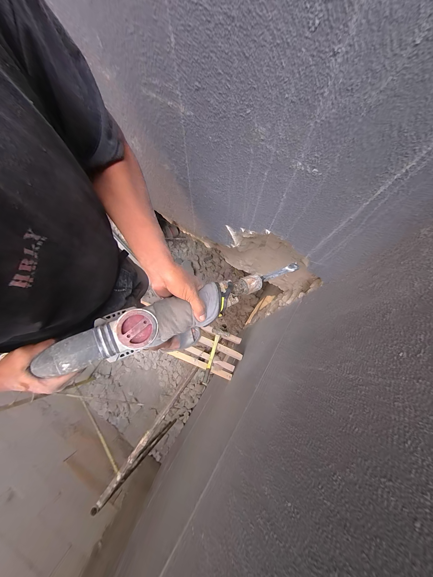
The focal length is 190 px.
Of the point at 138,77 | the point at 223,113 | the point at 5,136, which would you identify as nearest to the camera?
the point at 5,136

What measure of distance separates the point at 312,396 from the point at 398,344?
0.552 feet

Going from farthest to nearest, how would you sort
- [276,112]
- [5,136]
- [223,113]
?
[223,113], [276,112], [5,136]

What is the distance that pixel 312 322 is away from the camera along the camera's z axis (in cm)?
50.8

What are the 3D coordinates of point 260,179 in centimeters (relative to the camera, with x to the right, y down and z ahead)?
(9.3, -22.8, 38.8)

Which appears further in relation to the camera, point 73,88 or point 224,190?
point 224,190

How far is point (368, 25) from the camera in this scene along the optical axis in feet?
0.59

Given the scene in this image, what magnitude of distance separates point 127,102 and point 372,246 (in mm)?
605

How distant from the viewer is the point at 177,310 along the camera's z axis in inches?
14.01

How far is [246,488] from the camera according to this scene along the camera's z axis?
35.9 centimetres

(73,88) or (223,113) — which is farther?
(223,113)

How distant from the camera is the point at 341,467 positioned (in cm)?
20.9

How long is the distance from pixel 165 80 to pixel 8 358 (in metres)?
0.53

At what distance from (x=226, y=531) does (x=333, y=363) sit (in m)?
0.36

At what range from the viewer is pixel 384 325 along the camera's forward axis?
264 millimetres

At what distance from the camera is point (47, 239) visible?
232mm

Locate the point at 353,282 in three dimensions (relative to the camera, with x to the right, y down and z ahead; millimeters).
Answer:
(308, -13, 418)

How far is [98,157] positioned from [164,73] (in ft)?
0.67

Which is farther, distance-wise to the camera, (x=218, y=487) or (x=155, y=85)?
(x=218, y=487)

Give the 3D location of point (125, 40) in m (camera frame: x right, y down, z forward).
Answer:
(-0.154, -0.418, 0.313)

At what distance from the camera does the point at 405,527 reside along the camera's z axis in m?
0.14

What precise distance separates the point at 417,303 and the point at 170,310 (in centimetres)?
36.3

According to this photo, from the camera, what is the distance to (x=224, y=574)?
28.7 centimetres
